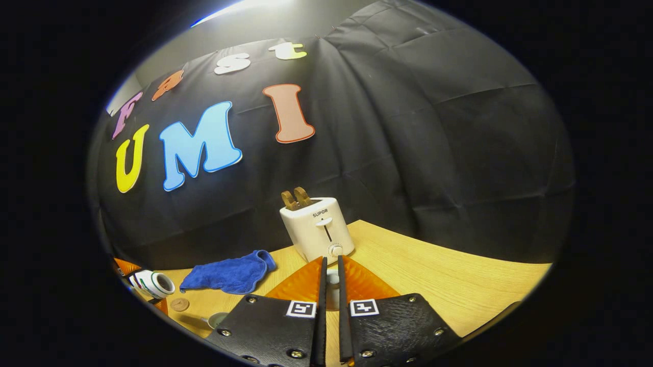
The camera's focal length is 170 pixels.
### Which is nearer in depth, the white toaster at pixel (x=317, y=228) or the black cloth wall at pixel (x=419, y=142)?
The nearer one is the white toaster.

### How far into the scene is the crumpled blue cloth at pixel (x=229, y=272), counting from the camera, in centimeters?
It's about 34.1 cm away.

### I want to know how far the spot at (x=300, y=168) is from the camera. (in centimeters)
Roughly 59.6 cm from the viewpoint.

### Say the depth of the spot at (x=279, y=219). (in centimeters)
It's 54.7 cm away.

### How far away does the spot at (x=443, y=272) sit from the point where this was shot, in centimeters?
Close to 17.4 cm.

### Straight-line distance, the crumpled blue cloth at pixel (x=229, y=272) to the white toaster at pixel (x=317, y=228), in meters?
About 0.310 m apart.

